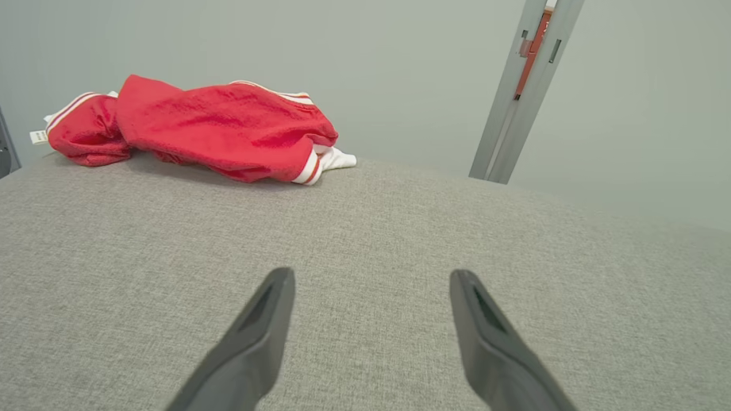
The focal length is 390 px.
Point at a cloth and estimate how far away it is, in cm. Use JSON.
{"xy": [242, 128], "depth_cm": 36.2}
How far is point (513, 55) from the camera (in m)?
0.631
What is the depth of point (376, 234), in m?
0.301
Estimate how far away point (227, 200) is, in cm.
31.4
